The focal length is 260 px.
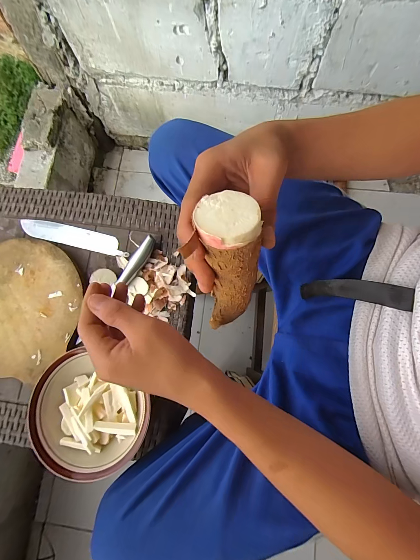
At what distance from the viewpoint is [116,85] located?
78.6 cm

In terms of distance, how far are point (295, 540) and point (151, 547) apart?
15.4 centimetres

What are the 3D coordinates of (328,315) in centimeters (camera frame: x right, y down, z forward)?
(14.4, 4.4, 32.0)

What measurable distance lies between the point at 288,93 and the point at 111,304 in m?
0.82

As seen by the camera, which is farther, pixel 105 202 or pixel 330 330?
pixel 105 202

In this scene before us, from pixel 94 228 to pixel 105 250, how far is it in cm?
5.3

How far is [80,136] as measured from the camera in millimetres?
881

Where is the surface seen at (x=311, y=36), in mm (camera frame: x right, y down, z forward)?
(233, -560, 601)

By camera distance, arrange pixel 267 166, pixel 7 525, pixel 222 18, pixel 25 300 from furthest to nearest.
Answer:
1. pixel 7 525
2. pixel 222 18
3. pixel 25 300
4. pixel 267 166

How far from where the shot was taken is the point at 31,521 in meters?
0.77

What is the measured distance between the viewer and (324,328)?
32.0cm

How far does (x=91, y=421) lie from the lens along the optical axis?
1.241ft

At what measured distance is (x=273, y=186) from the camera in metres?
0.19

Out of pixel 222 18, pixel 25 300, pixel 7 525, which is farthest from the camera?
pixel 7 525

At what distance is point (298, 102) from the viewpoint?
763mm

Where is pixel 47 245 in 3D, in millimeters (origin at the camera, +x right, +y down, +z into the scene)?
(-292, -61, 469)

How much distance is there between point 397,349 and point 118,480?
0.38m

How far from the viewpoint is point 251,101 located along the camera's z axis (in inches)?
30.84

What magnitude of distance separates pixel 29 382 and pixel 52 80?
2.840ft

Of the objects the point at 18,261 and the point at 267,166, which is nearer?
the point at 267,166

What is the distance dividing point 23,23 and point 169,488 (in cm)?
101.5

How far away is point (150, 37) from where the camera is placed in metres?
0.65

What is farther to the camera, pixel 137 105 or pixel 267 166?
pixel 137 105
